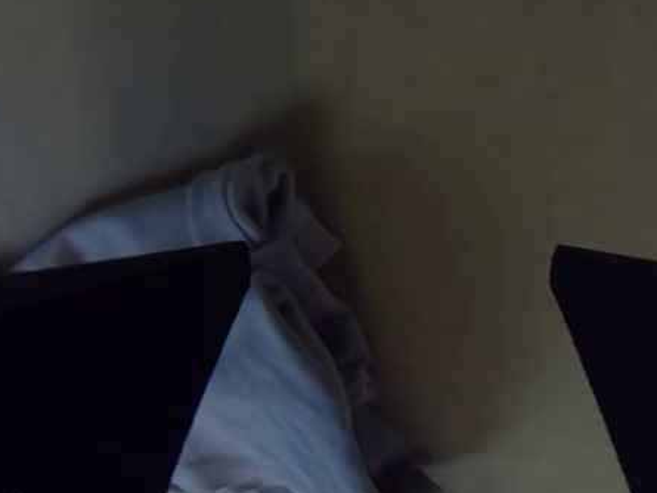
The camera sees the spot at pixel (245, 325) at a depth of 0.187 m.
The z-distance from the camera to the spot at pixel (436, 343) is 0.234 m.
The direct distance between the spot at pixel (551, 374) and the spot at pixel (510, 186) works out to 0.105 m.
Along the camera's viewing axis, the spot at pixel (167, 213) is 0.209 m out.
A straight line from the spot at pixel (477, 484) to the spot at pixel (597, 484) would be 0.081 m long.
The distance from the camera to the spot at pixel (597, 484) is 0.269 m.
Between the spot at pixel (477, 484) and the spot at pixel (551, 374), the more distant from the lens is the spot at pixel (477, 484).
